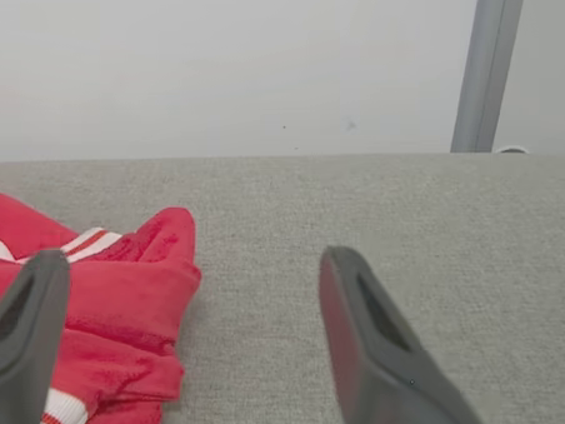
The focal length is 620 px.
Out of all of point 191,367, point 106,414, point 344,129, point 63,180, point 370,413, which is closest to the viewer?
point 370,413

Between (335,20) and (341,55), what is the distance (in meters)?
0.03

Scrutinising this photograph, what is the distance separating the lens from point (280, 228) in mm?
358

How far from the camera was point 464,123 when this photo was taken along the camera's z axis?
0.65 metres

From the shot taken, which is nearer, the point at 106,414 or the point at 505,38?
the point at 106,414

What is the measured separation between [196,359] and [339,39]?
377 mm

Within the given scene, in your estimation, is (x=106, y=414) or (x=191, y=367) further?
(x=191, y=367)

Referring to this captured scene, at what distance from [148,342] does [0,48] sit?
1.361 feet

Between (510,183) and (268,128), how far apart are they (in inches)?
9.69

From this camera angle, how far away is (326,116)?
1.981ft

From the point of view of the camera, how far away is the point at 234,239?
1.135 ft

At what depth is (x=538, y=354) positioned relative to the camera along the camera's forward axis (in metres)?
0.29

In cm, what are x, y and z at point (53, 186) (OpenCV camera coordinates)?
(-15.1, -1.6, 39.0)

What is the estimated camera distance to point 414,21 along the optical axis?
56.7 cm

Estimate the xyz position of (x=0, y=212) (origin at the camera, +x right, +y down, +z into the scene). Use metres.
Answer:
(-0.143, 0.001, 0.296)

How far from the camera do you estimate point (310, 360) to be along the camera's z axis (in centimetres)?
27.9

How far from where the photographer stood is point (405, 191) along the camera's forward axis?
1.323 feet

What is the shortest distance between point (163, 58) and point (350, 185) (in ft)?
0.79

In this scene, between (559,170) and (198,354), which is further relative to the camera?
(559,170)

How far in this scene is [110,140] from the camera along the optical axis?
0.58 metres

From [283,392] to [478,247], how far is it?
0.15 meters

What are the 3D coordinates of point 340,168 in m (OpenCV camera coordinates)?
(0.038, -0.030, 0.426)

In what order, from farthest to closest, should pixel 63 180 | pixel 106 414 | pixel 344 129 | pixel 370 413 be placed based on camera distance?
pixel 344 129 > pixel 63 180 > pixel 106 414 > pixel 370 413
